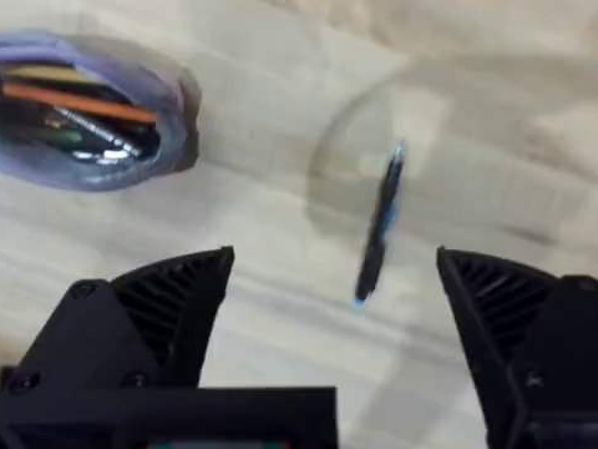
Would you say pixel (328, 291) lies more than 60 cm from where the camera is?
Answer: no
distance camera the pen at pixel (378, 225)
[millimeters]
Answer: roughly 376 mm
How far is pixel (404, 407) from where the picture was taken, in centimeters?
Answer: roughly 42.6 cm
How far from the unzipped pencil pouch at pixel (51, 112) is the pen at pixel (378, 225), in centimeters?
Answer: roughly 27.0 cm
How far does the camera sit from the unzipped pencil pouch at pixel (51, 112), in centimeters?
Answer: roughly 36.3 cm
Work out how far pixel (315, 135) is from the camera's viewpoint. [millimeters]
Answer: roughly 369 mm
